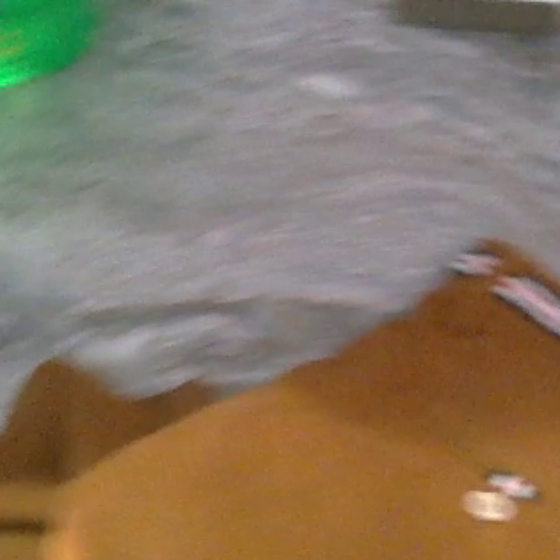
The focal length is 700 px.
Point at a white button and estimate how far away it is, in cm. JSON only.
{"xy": [484, 504], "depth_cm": 29.6}
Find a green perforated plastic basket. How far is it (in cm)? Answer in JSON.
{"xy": [41, 24], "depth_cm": 38.0}
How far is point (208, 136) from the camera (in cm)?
40.8
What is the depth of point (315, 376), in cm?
32.9
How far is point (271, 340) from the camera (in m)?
0.367
